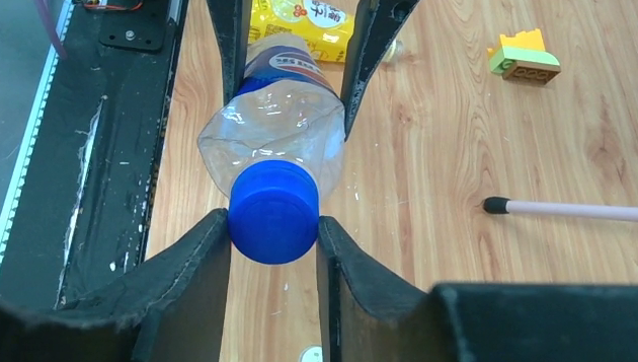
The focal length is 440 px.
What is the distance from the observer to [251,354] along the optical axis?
39.7 centimetres

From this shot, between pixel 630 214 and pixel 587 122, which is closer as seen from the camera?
pixel 630 214

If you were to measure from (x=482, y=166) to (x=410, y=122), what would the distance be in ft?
0.33

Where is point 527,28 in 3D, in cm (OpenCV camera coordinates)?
(30.1, -22.1, 64.3)

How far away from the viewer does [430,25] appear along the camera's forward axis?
1.974ft

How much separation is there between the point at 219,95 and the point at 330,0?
214mm

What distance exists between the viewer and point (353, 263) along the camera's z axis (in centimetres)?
9.9

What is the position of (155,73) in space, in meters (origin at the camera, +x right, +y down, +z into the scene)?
(-0.185, -0.121, 0.475)

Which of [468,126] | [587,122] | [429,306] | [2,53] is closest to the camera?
[429,306]

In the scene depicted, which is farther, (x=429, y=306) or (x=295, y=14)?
(x=295, y=14)

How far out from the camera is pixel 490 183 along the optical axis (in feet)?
1.73

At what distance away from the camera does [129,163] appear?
43.2 centimetres

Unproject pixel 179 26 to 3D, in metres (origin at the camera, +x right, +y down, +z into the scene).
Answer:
(-0.171, -0.188, 0.516)

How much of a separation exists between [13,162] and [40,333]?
45.3 centimetres

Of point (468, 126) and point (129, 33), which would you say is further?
point (468, 126)

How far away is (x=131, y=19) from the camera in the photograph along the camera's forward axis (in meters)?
0.48

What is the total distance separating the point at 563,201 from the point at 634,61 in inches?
11.59

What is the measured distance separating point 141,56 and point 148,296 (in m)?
0.47

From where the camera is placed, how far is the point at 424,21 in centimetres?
60.1

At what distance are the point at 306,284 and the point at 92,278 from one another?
0.20 m

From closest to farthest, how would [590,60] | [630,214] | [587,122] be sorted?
[630,214]
[587,122]
[590,60]

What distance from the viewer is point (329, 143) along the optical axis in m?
0.19

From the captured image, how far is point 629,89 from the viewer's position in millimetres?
644
